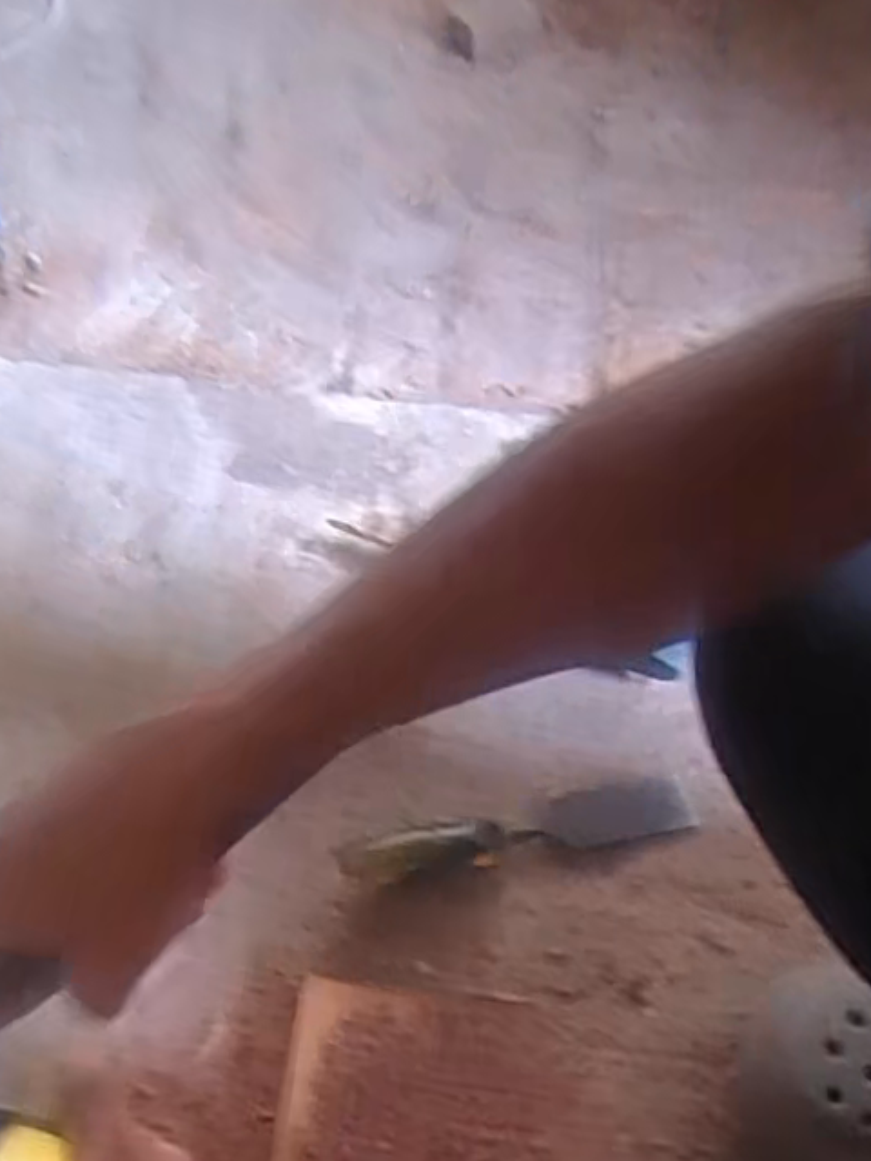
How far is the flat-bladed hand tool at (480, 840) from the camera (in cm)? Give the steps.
Opposite edges: (340, 868), (685, 798)
Real size across the view ≈ 23.1 cm
Size in pixels = √((685 − 340)² + (868 − 798)²) = 352 px
Focal length ≈ 1040 px
Depth = focal length × real size ÷ size in pixels = 1040 × 23.1 ÷ 352 = 68.2 cm
